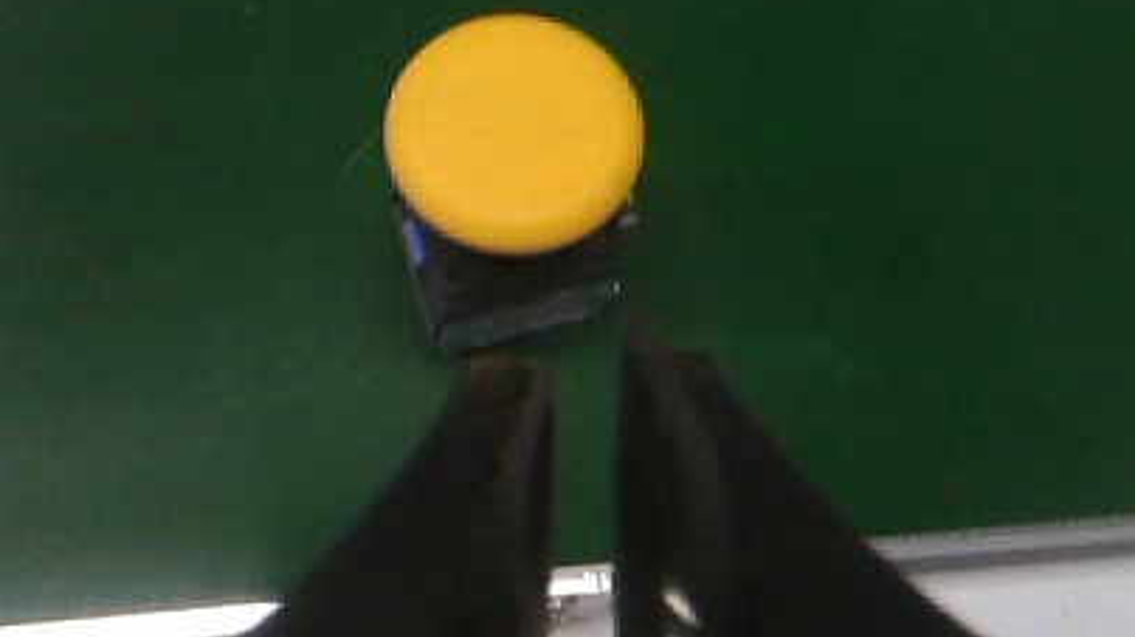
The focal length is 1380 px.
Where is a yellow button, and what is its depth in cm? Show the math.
Pixel: (511, 125)
Edges: (384, 135), (643, 135)
Size in the image = 643 - 384 = 259 px
Real size ≈ 4.2 cm
Depth = focal length · real size / size in the image = 1380 · 4.2 / 259 = 22.4 cm
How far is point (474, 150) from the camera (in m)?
0.22
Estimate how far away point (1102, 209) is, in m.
0.28
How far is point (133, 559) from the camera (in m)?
0.24
